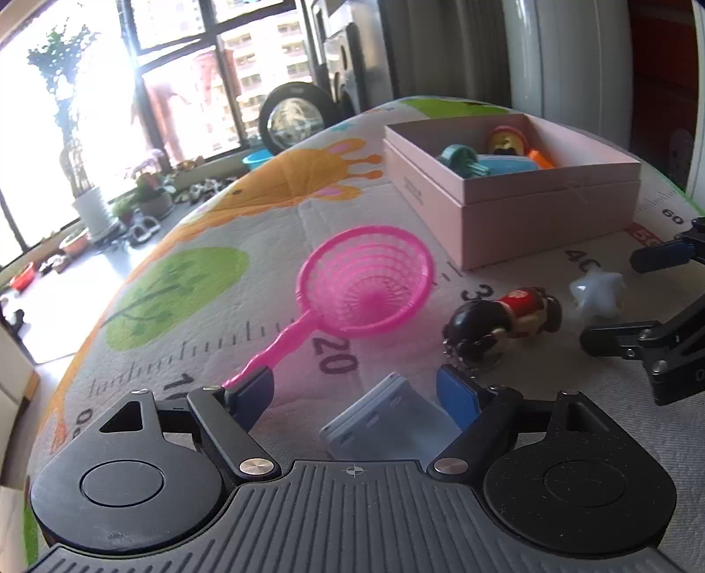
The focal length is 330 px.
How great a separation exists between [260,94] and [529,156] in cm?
247.8

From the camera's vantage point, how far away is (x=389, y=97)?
82.3 centimetres

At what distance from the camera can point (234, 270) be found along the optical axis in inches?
11.07

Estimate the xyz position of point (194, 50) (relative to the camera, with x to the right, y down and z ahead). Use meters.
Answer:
(-1.195, -1.801, 1.759)

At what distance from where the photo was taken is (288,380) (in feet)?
0.580

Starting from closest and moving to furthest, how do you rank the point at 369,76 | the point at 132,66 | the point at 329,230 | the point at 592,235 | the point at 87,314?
1. the point at 592,235
2. the point at 329,230
3. the point at 369,76
4. the point at 87,314
5. the point at 132,66

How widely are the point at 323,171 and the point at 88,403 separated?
385 mm

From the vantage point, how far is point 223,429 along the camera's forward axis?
74 millimetres

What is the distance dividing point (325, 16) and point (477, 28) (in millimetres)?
1198

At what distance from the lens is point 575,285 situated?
0.177 m

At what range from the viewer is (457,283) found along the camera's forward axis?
0.723ft

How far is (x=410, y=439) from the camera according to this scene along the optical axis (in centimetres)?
12.8

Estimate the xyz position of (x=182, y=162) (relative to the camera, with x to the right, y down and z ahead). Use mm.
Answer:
(-1397, -1044, 2274)

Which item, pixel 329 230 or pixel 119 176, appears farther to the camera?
pixel 119 176

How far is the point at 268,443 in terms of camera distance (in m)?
0.148

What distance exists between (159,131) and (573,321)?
2897 millimetres

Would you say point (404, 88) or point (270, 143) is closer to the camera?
point (404, 88)

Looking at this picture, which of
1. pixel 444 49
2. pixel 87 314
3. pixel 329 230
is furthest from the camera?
pixel 87 314

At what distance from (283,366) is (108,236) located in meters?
2.645

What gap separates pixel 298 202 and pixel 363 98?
3.002 ft

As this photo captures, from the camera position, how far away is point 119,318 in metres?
0.264

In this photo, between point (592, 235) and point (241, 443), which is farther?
point (592, 235)

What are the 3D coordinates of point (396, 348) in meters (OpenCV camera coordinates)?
(0.024, 0.033, 0.187)
